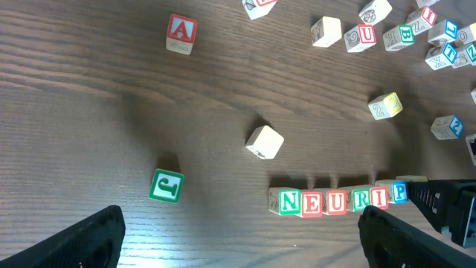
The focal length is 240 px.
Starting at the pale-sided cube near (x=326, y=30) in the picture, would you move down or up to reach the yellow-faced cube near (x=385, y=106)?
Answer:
Down.
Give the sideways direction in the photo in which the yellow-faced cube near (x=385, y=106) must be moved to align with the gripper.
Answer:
Left.
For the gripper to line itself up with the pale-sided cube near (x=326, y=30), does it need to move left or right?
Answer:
Right.
